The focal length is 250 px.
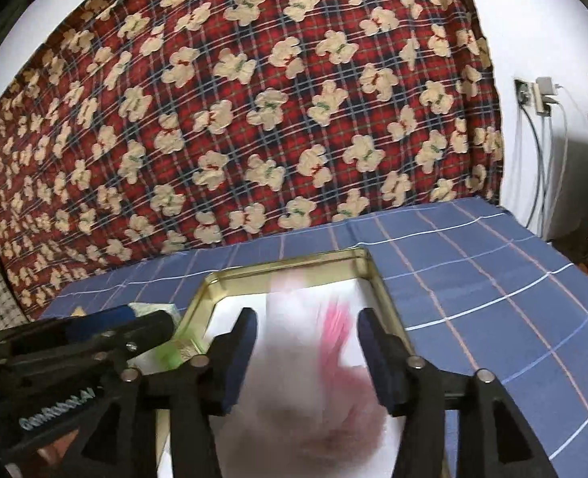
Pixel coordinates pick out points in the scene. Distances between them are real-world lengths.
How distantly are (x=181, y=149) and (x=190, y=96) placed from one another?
9.9 cm

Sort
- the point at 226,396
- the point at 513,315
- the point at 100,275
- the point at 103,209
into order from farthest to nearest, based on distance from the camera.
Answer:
the point at 100,275
the point at 103,209
the point at 513,315
the point at 226,396

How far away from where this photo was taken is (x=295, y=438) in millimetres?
138

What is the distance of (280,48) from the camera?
0.329 metres

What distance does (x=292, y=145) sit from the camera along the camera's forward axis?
419 millimetres

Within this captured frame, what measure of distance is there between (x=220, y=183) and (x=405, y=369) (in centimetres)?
43.3

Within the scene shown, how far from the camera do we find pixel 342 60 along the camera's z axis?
0.346 meters

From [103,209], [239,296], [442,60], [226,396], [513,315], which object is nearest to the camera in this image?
[226,396]

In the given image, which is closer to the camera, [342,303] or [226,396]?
[226,396]

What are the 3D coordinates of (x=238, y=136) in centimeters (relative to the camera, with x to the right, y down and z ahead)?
(-9.8, -17.9, 39.8)

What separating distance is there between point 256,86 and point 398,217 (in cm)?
34.7

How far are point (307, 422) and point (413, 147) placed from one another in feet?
1.531

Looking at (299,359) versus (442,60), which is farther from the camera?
(442,60)

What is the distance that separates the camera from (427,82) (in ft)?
1.162

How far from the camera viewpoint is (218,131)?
390mm

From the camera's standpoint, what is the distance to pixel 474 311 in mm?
200

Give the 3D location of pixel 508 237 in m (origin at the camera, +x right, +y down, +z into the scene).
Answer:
(0.339, -0.006, 0.282)

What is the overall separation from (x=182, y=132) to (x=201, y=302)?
30.3 cm

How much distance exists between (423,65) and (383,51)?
0.088 m

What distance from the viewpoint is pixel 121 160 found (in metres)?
0.381

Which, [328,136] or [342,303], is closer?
[342,303]

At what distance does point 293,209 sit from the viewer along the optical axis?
18.70 inches

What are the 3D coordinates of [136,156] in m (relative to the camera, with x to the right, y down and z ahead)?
(-0.302, -0.159, 0.383)
